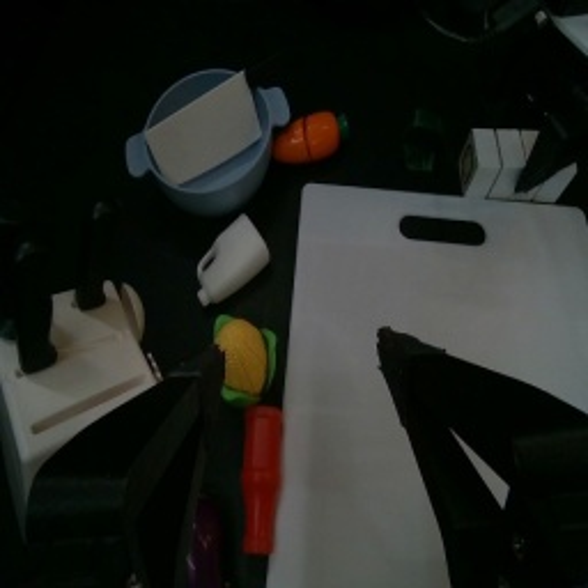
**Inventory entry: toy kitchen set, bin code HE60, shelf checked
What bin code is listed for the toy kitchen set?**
HE60

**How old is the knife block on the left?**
Can't tell from the photo

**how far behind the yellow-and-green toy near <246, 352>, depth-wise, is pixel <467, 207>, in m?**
0.116

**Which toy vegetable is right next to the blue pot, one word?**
Carrot

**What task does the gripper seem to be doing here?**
Sorting or picking up toy kitchen items

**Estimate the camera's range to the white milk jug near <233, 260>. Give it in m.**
0.330

